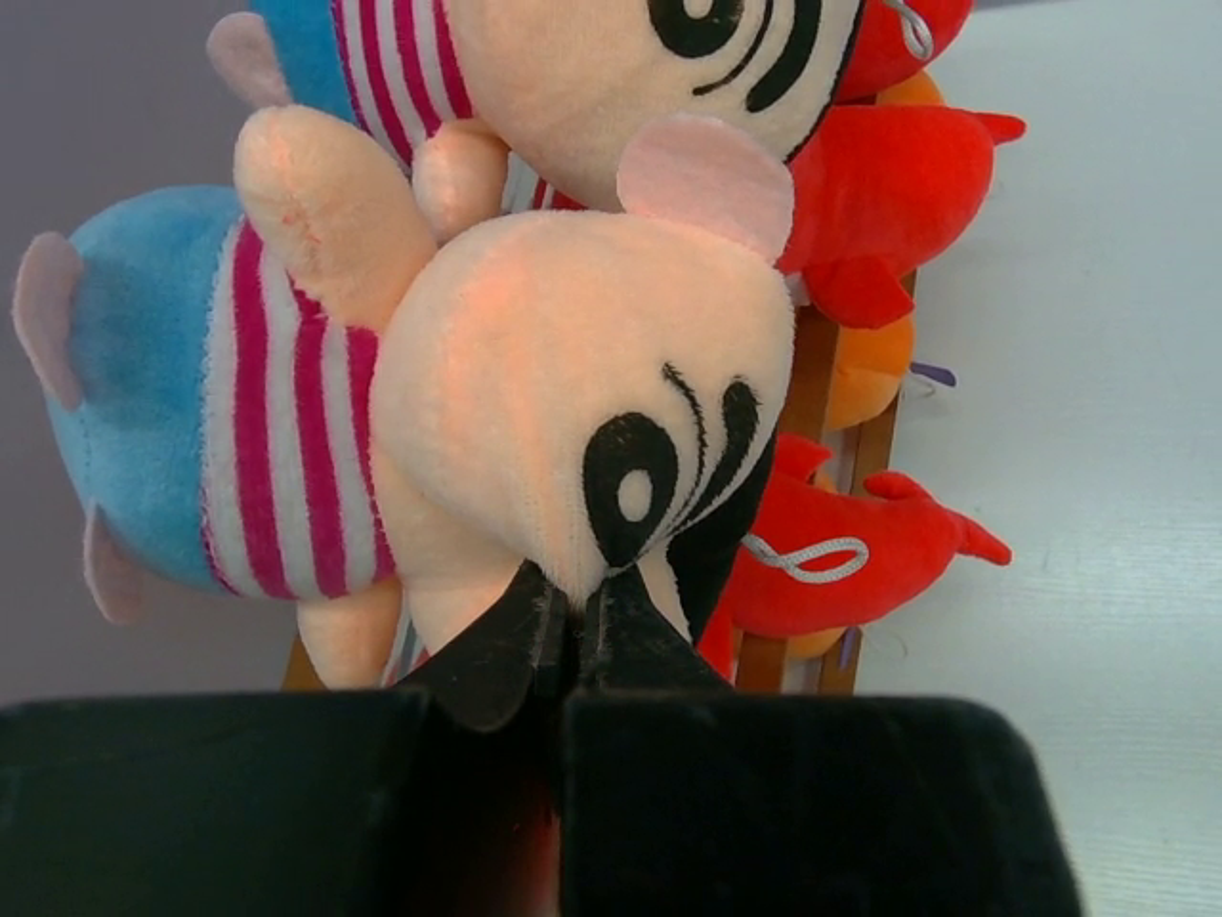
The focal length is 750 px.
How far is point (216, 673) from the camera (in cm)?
41.7
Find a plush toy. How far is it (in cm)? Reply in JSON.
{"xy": [548, 390], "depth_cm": 10.8}
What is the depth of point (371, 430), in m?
0.132
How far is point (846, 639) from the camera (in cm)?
39.8
